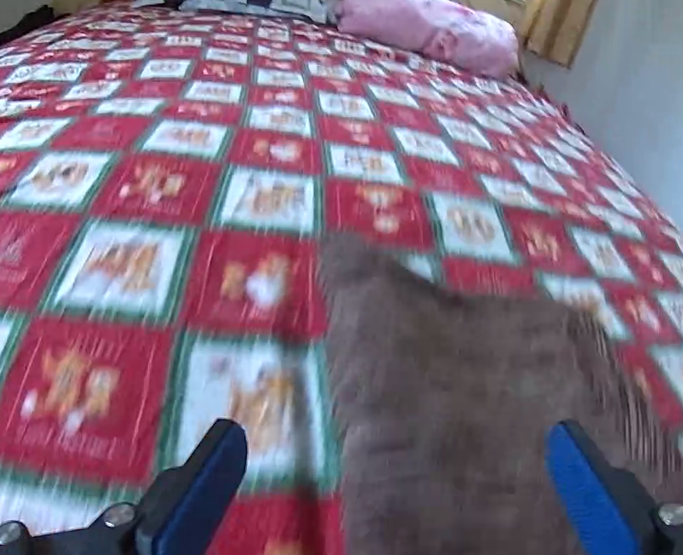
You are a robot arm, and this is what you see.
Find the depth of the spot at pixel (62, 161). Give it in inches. 13.4 inches
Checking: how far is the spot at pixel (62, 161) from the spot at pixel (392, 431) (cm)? 36.9 centimeters
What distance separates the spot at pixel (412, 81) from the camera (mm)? 825 millimeters
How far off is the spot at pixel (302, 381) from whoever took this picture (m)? 0.228 meters
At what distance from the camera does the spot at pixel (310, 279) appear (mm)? 293 millimeters
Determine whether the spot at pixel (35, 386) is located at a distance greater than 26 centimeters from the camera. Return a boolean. false
